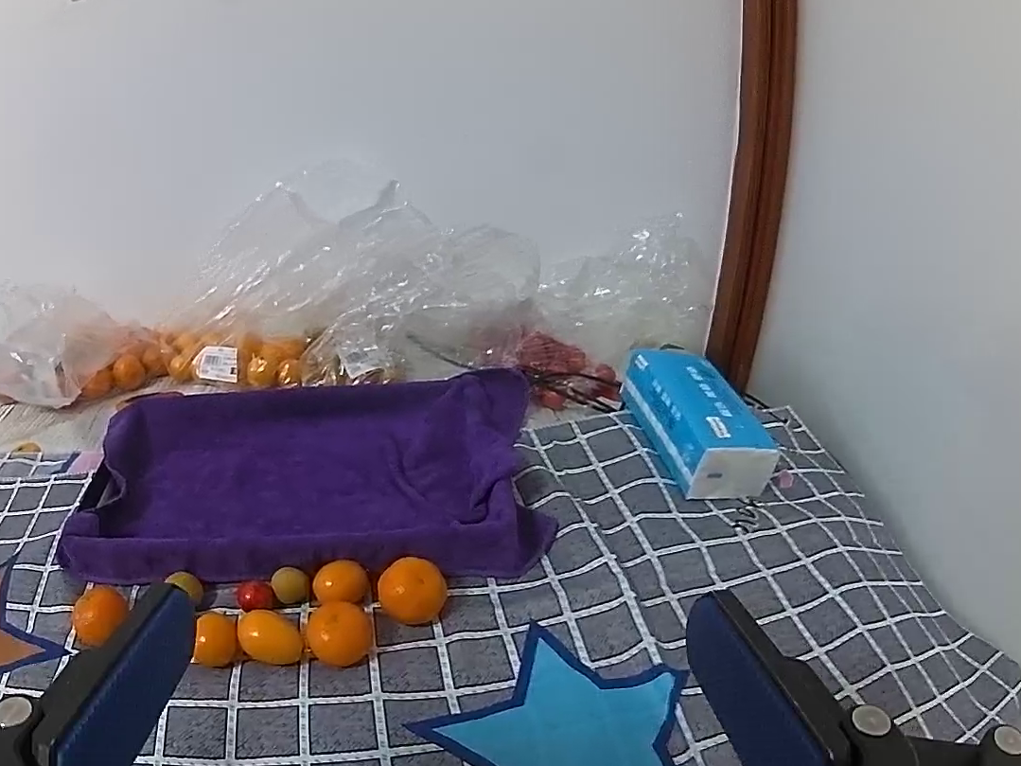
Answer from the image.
(1) Ignoring how they appear in the image, which is smaller: the blue tissue box at (694, 418) or the large orange at (410, 590)?
Solution: The large orange.
(2) i want the small red fruit at (252, 594) where the large orange at (410, 590) is. how far left/right, up/down and forward/back in camera terms? Use mm.
Solution: 104 mm right, then 9 mm up, then 7 mm back.
(3) Which horizontal direction in the frame leads the small red fruit at (252, 594) to the blue tissue box at (694, 418)?
Solution: Right.
(4) Horizontally in the image, is the large orange at (410, 590) on the left or the right of the purple towel at (237, 483)?
Solution: Right.
